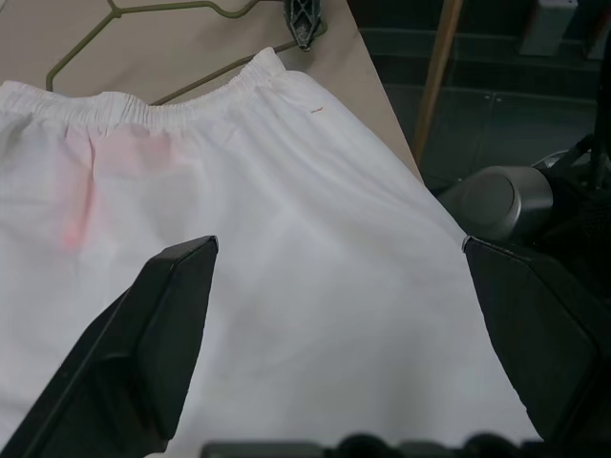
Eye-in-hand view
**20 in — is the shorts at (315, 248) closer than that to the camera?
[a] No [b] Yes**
[b] Yes

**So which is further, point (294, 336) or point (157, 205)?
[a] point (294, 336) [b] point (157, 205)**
[b] point (157, 205)

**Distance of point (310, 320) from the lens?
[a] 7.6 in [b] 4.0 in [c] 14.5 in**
[a] 7.6 in

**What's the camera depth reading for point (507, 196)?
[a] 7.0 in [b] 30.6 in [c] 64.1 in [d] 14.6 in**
[d] 14.6 in

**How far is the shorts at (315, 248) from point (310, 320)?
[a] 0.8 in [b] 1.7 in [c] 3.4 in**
[b] 1.7 in

